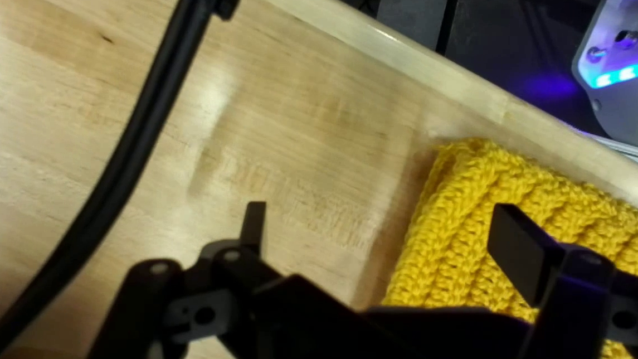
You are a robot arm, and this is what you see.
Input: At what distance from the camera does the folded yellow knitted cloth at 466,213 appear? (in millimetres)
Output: Roughly 222 millimetres.
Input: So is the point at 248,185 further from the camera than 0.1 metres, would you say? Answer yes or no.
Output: yes
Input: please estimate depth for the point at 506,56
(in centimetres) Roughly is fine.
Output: Roughly 43 centimetres from the viewpoint.
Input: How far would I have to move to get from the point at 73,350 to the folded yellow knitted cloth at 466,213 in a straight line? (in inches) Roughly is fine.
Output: It comes to 9 inches.
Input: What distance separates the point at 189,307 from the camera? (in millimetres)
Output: Roughly 110 millimetres from the viewpoint.
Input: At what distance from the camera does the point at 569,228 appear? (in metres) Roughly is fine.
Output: The camera is 0.23 metres from the point at 569,228.
